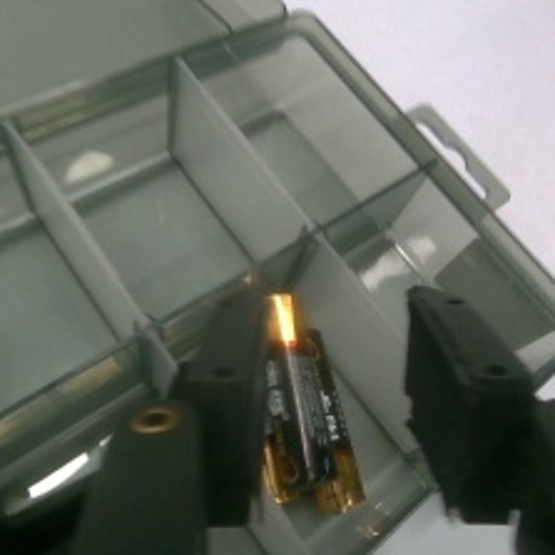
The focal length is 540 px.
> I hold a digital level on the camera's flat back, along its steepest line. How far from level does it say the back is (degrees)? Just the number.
28
